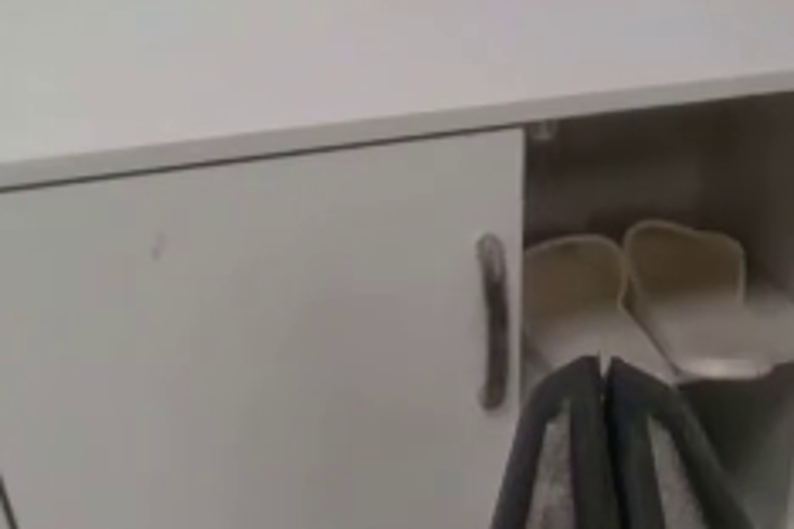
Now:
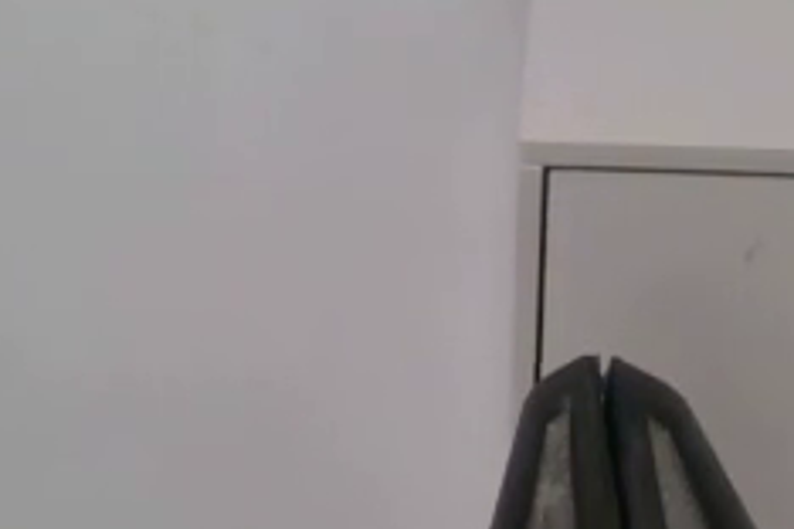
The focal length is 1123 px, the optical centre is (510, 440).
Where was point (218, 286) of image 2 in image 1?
out of view
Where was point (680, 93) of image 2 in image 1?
[50, 103]
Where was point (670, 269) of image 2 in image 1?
[73, 281]
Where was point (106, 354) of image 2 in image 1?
out of view
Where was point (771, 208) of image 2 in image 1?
[157, 202]
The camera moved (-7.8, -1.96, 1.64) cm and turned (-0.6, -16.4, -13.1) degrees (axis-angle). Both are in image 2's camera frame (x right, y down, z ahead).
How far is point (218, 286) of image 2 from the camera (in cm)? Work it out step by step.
In image 1: out of view, so can't triangulate
Depth ≈ 70.3 cm
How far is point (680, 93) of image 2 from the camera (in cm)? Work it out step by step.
In image 1: (50, 103)
Lens distortion: small
Corrected for the turn = (50, 103) rotated by (0.6, 16.4, 13.1) degrees = (473, 56)
Shift in x = 473 - 680 = -207 px
Pixels from centre = 473 - 510 = -37 px
Depth = (focal length × move right - pixels from centre × move ahead) / shift = (1123 × (-7.8) - (-37) × 1.64) / (-207) = (-8759.4 - (-60.68)) / (-207) = -8698.72 / (-207) = 42.0 cm
